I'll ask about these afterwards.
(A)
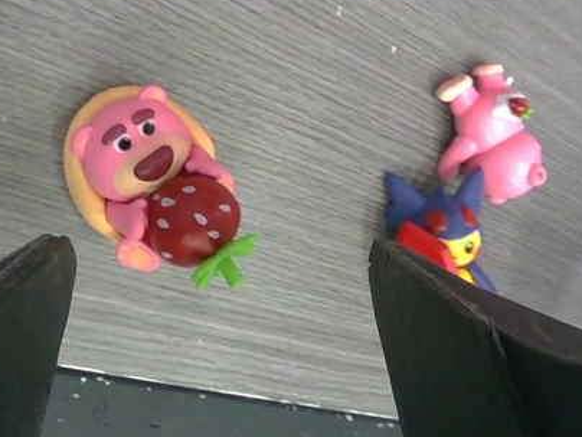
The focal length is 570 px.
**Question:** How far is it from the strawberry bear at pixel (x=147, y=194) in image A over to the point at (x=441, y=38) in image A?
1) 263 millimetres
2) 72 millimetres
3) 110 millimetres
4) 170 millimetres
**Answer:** 4)

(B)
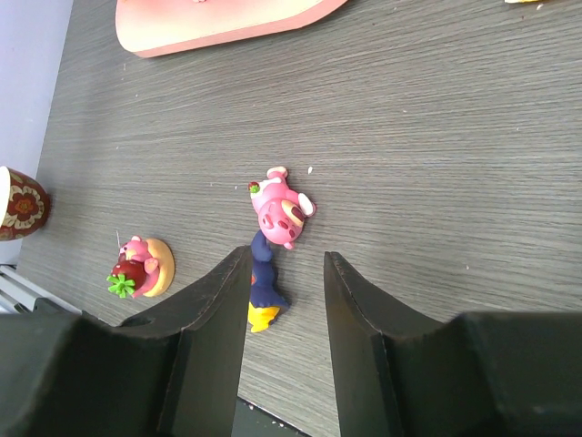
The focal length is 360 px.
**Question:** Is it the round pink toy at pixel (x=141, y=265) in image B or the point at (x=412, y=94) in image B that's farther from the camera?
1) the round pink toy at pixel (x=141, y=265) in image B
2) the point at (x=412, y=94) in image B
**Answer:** 1)

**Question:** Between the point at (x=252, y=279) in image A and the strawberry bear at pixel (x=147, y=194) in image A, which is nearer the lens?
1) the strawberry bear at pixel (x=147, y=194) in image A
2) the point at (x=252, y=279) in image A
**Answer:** 1)

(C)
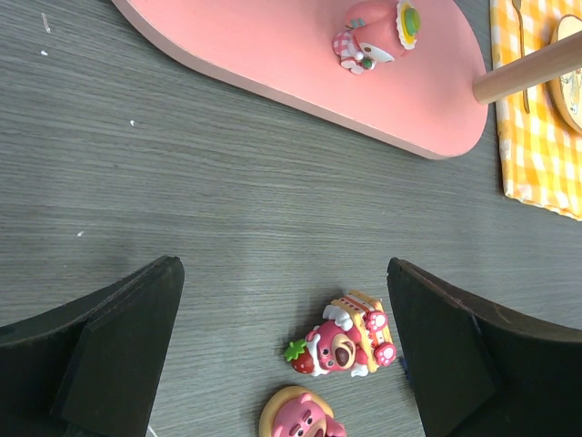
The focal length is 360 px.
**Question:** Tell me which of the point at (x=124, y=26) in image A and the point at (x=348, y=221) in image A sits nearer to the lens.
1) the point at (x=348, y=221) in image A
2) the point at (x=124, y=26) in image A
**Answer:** 2)

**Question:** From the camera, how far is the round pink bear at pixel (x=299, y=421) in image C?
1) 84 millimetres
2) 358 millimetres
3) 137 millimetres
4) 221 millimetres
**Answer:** 4)

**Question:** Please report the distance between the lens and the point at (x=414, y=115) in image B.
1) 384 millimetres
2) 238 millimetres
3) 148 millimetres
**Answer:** 2)

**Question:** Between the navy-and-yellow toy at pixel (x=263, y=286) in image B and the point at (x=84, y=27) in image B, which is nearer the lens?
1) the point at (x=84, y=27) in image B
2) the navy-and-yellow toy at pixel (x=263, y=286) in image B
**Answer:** 2)

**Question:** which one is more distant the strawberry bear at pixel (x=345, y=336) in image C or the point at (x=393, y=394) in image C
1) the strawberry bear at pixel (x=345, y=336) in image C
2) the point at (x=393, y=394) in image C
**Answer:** 2)

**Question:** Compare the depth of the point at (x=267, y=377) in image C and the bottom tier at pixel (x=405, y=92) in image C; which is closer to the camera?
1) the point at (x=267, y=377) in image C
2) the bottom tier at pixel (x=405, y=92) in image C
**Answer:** 1)

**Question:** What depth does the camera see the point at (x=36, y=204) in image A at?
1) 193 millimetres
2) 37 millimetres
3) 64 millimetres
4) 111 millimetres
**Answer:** 1)

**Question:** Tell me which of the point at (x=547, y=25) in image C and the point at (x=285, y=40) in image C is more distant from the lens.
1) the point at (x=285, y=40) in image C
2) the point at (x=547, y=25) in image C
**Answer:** 2)

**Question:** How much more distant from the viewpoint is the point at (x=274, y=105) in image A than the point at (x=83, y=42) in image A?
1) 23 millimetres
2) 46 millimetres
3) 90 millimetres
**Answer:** 2)

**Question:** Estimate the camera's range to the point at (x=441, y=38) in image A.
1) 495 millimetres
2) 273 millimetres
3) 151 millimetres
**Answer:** 2)

